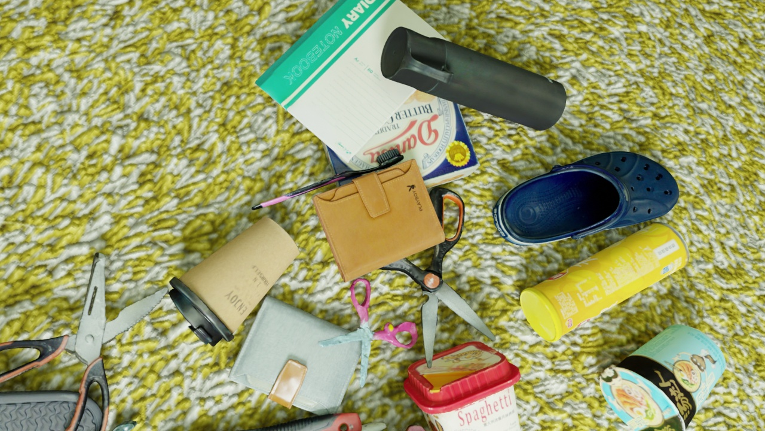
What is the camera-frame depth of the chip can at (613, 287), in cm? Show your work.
Edge pixels: (527, 321), (683, 240)
Actual size across the line of sight ≈ 22.3 cm
Apparent size = √((683 - 527)² + (321 - 240)²) = 176 px
Focal length ≈ 550 px
Distance = focal length · actual size / apparent size = 550 · 22.3 / 176 = 69.7 cm
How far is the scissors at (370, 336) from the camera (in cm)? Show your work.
Edge pixels: (352, 281), (414, 344)
Actual size across the line of sight ≈ 10.4 cm
Apparent size = √((414 - 352)² + (344 - 281)²) = 88 px
Distance = focal length · actual size / apparent size = 550 · 10.4 / 88 = 65.0 cm
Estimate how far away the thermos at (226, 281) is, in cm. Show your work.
Edge pixels: (185, 319), (295, 244)
Actual size across the line of sight ≈ 14.9 cm
Apparent size = √((295 - 185)² + (319 - 244)²) = 133 px
Distance = focal length · actual size / apparent size = 550 · 14.9 / 133 = 61.6 cm
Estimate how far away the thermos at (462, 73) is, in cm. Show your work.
Edge pixels: (383, 47), (564, 109)
Actual size across the line of sight ≈ 23.2 cm
Apparent size = √((564 - 383)² + (109 - 47)²) = 191 px
Distance = focal length · actual size / apparent size = 550 · 23.2 / 191 = 66.8 cm
